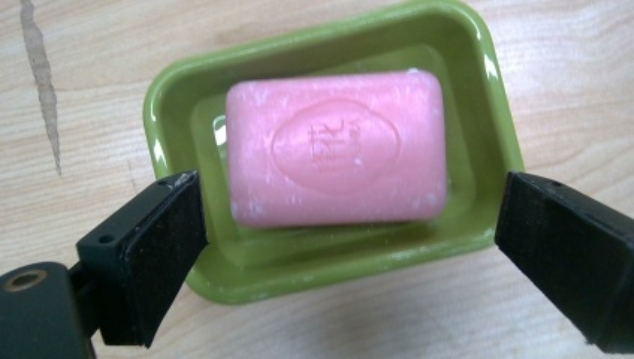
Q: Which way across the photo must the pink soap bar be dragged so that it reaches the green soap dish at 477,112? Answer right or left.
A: right
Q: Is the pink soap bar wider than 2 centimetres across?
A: yep
